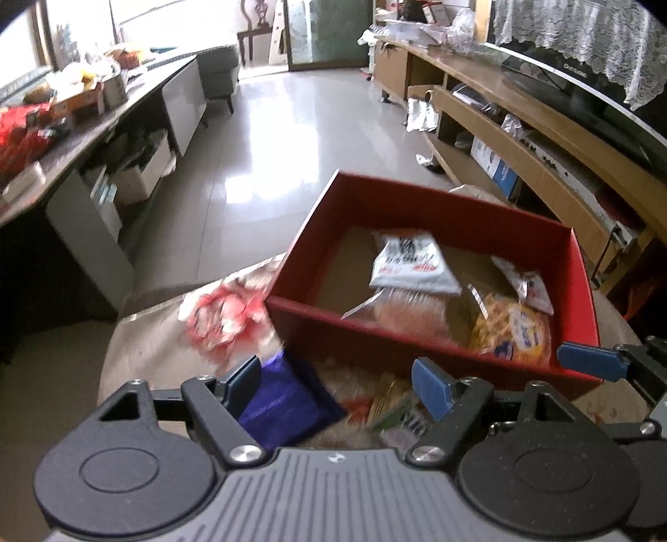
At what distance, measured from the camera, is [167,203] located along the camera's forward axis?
0.878 meters

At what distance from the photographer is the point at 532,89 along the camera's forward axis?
19.91 inches

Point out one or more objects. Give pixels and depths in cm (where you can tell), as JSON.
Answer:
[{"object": "tiled floor", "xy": [300, 138], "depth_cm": 113.9}, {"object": "yellow pack", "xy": [515, 334], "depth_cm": 23.0}, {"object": "floral tablecloth", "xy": [221, 321], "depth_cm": 28.8}, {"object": "dark cluttered counter", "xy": [84, 125]}, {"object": "small white-red pack", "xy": [527, 286], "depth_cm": 26.5}, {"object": "long wooden TV stand", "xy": [542, 138]}]

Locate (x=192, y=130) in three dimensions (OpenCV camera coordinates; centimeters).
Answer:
(-56.3, -62.5, 101.8)

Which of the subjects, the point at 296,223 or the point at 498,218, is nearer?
the point at 498,218

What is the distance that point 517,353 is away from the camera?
0.709 ft

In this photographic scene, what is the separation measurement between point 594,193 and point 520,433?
509 millimetres

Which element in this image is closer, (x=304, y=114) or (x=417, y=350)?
(x=417, y=350)

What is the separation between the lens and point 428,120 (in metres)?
0.876

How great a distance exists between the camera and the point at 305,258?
279mm

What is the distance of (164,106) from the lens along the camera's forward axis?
0.720 metres

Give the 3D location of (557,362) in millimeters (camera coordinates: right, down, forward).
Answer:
(215, 71, 240)

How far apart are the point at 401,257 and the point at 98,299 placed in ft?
1.635

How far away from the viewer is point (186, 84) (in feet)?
3.008

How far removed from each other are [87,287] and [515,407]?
570 millimetres

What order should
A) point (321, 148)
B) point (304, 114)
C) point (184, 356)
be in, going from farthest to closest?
point (304, 114) → point (321, 148) → point (184, 356)

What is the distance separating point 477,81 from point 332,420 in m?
0.709

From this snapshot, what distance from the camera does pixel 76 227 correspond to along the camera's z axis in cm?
35.3
